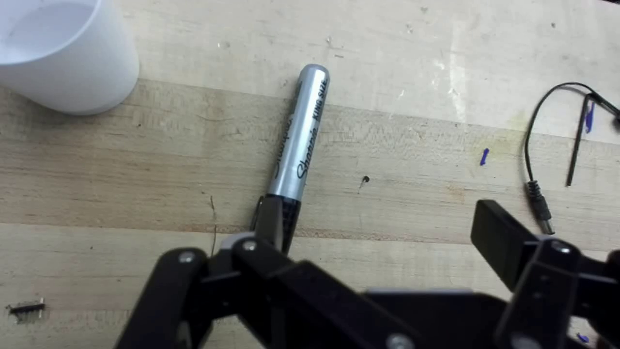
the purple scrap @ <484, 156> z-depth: 0.273 m
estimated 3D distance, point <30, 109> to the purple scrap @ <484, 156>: 0.302 m
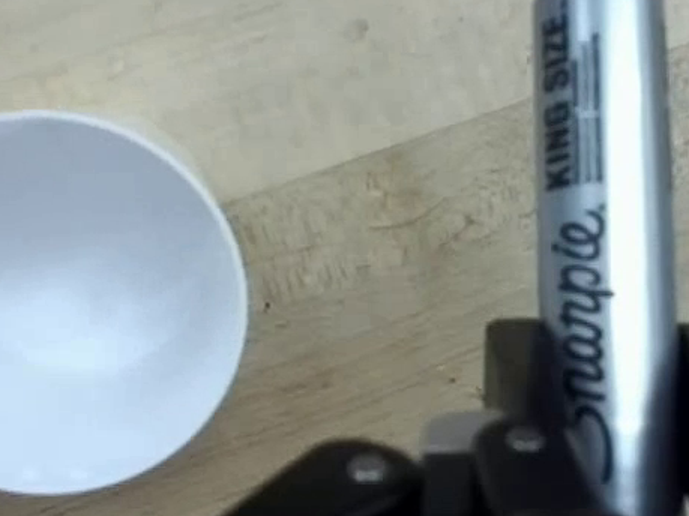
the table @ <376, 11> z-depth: 0.284 m
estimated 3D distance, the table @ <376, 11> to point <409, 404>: 0.107 m
